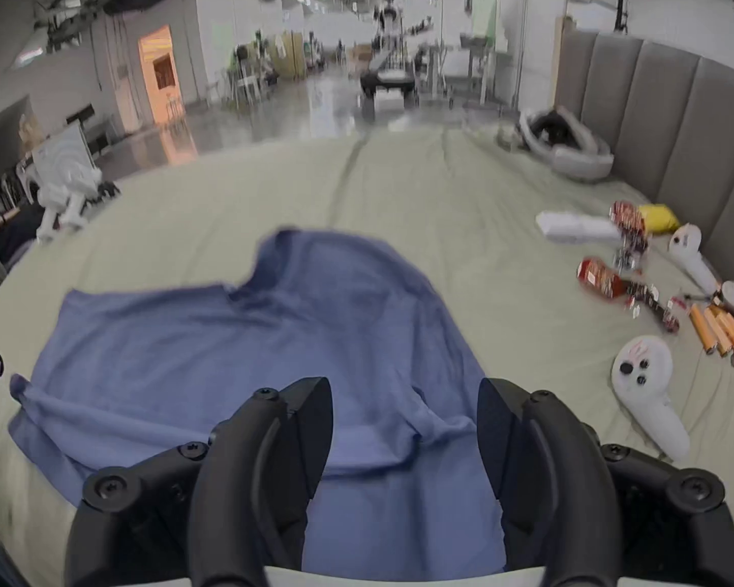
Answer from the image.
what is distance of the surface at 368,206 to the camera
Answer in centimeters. The camera is separated from the surface at 368,206 by 44.8 cm.
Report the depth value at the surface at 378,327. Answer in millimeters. Along the camera's viewing axis, the surface at 378,327 is 294 mm out.
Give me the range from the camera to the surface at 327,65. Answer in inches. The range from the camera to the surface at 327,65 is 193.9 in.
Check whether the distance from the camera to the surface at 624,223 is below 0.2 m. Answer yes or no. no
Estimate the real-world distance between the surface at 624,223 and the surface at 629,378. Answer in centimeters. The surface at 629,378 lies at a distance from the surface at 624,223 of about 30.2 cm.
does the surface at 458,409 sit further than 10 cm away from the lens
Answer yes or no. yes
